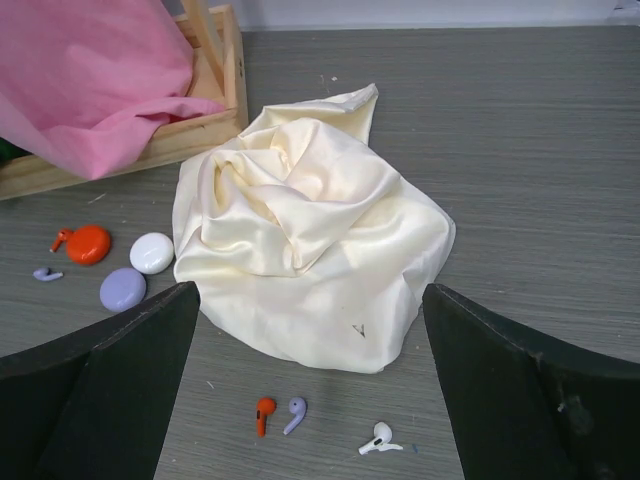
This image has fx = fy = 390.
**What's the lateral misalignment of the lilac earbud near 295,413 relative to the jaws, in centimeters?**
Looks like 1.5 centimeters to the left.

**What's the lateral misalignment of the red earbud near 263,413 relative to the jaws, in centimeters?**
Looks like 4.4 centimeters to the left.

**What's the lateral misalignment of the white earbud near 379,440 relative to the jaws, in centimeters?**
Looks like 5.7 centimeters to the right.

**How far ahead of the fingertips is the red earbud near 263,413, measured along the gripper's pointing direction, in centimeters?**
Still 2.7 centimeters.

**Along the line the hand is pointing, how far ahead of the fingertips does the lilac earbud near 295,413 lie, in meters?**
Around 0.026 meters forward.

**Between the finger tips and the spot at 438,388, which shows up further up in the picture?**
In the picture, the finger tips appear further up.

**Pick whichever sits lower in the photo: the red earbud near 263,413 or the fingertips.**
The red earbud near 263,413 is lower in the photo.

